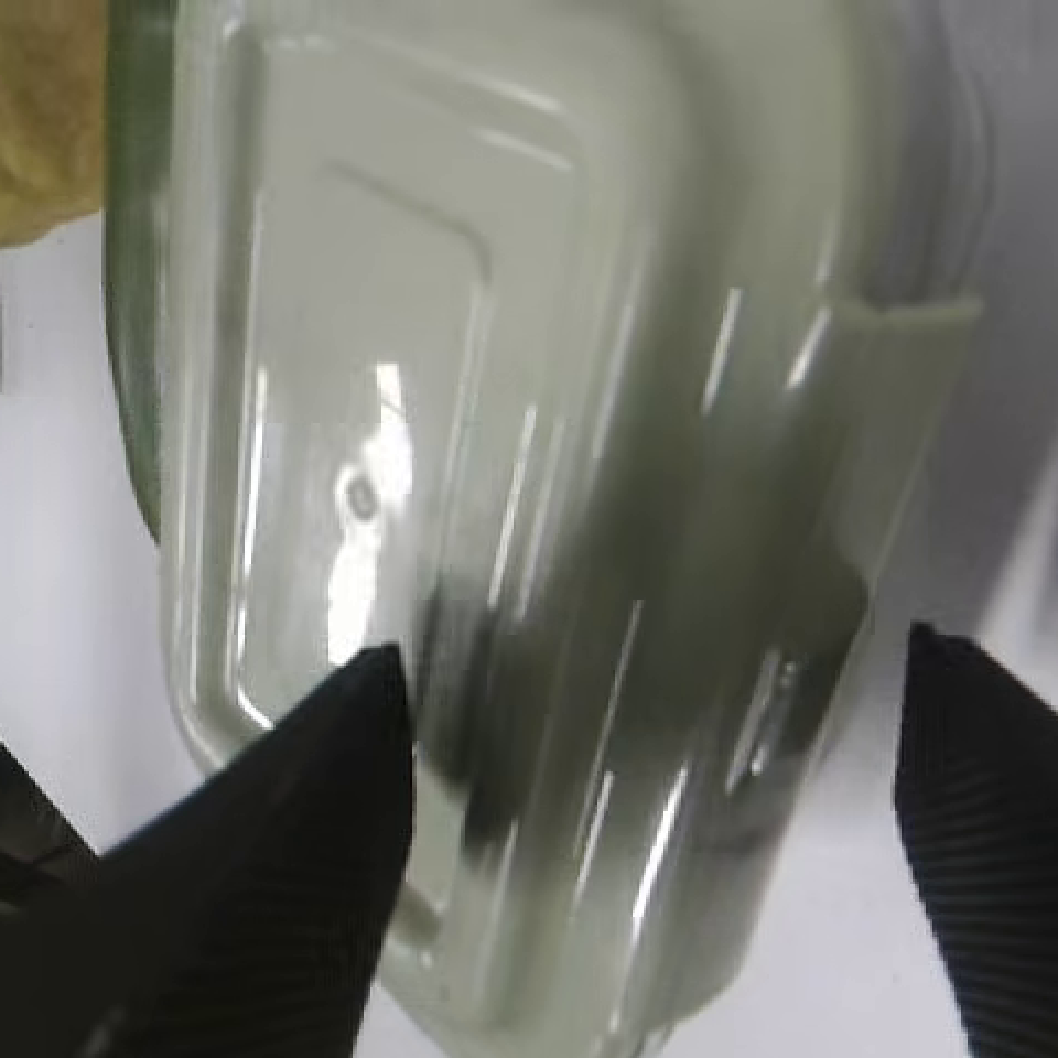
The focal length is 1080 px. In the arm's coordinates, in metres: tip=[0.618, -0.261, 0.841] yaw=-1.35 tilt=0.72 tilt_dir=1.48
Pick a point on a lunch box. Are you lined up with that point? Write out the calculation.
Lunch box: at (554, 400)
Where the gripper would land if lowered vertically: (657, 715)
Error right in the image: about -0.005 m
Error up in the image: about 0.036 m
Image right, in the arm's axes = (cos(yaw), sin(yaw)) = (cos(-1.35), sin(-1.35)) = (0.219, -0.976)
Image up, in the arm's axes = (-sin(yaw), cos(yaw)) = (0.976, 0.219)
Move = error right * image right + error up * image up = -0.005 * (0.219, -0.976) + 0.036 * (0.976, 0.219) = (0.034, 0.013) m
Goal = tip + move = (0.618, -0.261) + (0.034, 0.013) = (0.652, -0.248) m
Length of the move = sqrt(0.034^2 + 0.013^2) = 0.036 m
Lined up (within 0.02 m)? 0.036 >= 0.02, so no
